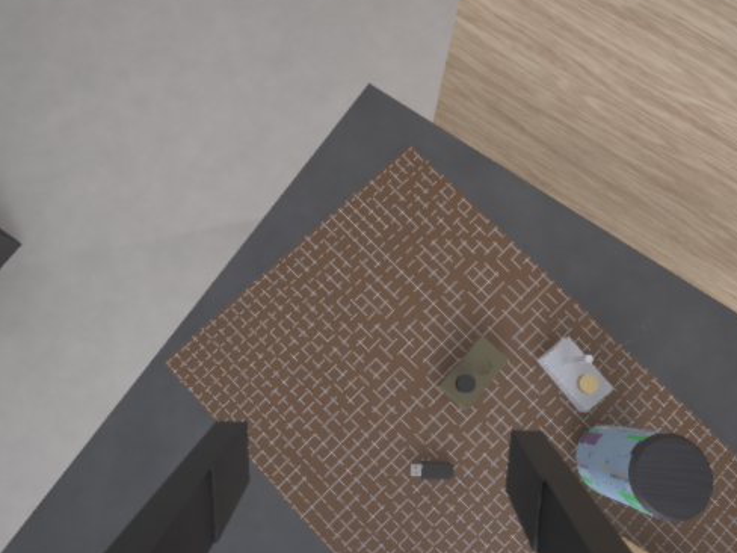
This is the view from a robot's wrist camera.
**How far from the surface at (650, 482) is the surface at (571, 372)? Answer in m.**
approx. 0.137 meters

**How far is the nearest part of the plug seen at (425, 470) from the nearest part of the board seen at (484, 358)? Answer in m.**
approx. 0.059 meters

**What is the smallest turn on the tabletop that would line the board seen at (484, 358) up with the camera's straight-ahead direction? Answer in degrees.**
approx. 44°

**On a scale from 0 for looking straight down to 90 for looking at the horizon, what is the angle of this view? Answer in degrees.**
approx. 16°

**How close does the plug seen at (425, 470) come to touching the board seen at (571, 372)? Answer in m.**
approx. 0.149 meters

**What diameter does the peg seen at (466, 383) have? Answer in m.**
approx. 0.020 meters

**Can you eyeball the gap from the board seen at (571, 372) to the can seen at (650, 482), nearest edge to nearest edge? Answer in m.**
approx. 0.020 meters

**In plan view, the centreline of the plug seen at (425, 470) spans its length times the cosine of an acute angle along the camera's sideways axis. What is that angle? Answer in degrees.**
approx. 2°

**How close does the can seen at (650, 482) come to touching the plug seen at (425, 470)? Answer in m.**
approx. 0.135 meters

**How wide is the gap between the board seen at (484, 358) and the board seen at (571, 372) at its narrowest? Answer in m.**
approx. 0.037 meters

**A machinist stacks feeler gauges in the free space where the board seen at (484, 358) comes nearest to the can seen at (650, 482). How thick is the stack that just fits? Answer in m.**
approx. 0.117 meters

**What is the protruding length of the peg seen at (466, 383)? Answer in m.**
approx. 0.014 meters

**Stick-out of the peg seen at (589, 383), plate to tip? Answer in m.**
approx. 0.009 meters

